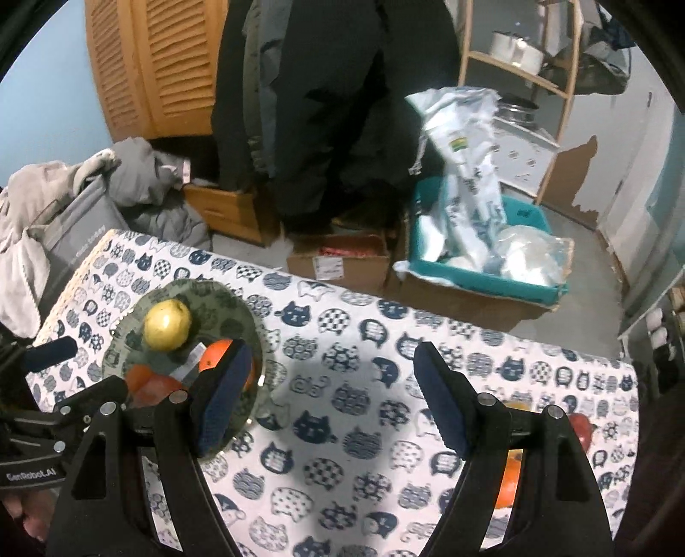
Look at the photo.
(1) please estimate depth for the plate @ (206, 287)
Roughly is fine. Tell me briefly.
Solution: I'd estimate 359 millimetres.
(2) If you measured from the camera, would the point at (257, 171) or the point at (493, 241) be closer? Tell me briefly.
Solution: The point at (493, 241) is closest.
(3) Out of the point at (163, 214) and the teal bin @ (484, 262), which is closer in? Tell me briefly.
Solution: The nearer one is the teal bin @ (484, 262).
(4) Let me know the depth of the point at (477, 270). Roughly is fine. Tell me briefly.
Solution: Estimated at 446 millimetres.
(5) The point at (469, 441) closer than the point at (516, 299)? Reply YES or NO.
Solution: YES
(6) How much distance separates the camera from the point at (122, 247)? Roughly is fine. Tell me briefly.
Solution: Maybe 416 millimetres.
